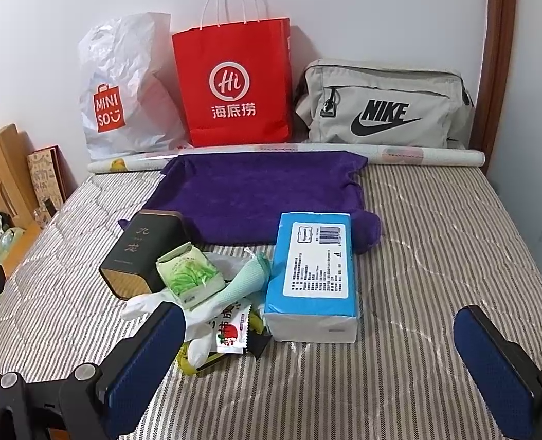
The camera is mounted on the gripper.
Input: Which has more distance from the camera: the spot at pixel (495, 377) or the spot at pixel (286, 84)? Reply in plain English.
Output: As for the spot at pixel (286, 84) and the spot at pixel (495, 377), the farther away is the spot at pixel (286, 84).
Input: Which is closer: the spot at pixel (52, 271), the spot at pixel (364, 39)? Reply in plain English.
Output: Comparing the spot at pixel (52, 271) with the spot at pixel (364, 39), the nearer to the camera is the spot at pixel (52, 271).
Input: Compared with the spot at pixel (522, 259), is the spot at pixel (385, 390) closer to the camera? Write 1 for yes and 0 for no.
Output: 1
